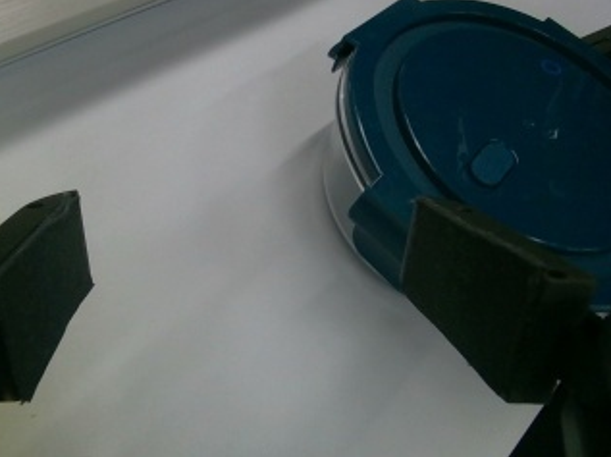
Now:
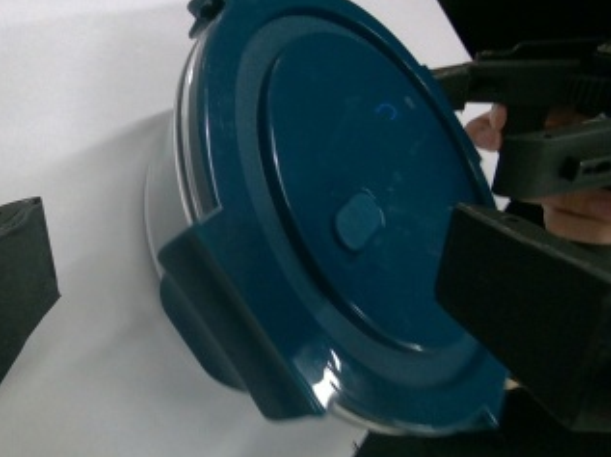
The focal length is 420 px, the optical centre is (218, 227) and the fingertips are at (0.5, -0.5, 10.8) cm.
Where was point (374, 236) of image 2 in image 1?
[510, 171]
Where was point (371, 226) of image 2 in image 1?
[505, 165]
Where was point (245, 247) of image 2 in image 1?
[404, 195]
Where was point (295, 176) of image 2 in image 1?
[432, 143]
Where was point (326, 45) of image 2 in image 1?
[443, 41]
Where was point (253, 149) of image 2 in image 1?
[396, 134]
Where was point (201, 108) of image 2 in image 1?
[354, 118]
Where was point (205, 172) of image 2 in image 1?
[366, 156]
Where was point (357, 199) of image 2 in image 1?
[488, 148]
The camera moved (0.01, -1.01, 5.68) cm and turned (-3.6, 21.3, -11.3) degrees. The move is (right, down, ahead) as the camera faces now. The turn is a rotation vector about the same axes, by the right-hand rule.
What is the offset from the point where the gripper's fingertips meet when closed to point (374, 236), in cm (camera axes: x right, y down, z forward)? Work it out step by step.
Match in image 1: (510, 171)
Lens distortion: small
Corrected for the turn = (510, 171) rotated by (3.6, -21.3, 11.3) degrees = (327, 191)
Parallax in x = 327 - 374 = -47 px
Pixels from centre = 327 - 218 = 109 px
Depth = (focal length * move right - pixels from centre * move ahead) / parallax = (420 * 0.01 - 109 * 5.68) / (-47) = (4.2 - 619.12) / (-47) = -614.92 / (-47) = 13.1 cm
Right of the camera = (x - centre x) * depth / focal length = (374 - 218) * 13.1 / 420 = 4.9 cm
Down from the camera = (y - centre y) * depth / focal length = (236 - 227) * 13.1 / 420 = 0.3 cm
From the fingertips = (right, down, depth) - fingertips = (4.9, 0.3, 13.1) - (0.5, -0.5, 10.8) = (4.4, 0.8, 2.3) cm
Between the fingers? no
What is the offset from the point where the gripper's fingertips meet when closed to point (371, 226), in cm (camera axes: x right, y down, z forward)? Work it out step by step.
Match in image 1: (505, 165)
Lens distortion: small
Corrected for the turn = (505, 165) rotated by (3.6, -21.3, 11.3) degrees = (325, 185)
Parallax in x = 325 - 371 = -46 px
Pixels from centre = 325 - 218 = 107 px
Depth = (focal length * move right - pixels from centre * move ahead) / parallax = (420 * 0.01 - 107 * 5.68) / (-46) = (4.2 - 607.76) / (-46) = -603.56 / (-46) = 13.1 cm
Right of the camera = (x - centre x) * depth / focal length = (371 - 218) * 13.1 / 420 = 4.8 cm
Down from the camera = (y - centre y) * depth / focal length = (226 - 227) * 13.1 / 420 = 0.0 cm
From the fingertips = (right, down, depth) - fingertips = (4.8, 0.0, 13.1) - (0.5, -0.5, 10.8) = (4.3, 0.5, 2.3) cm
Between the fingers? no
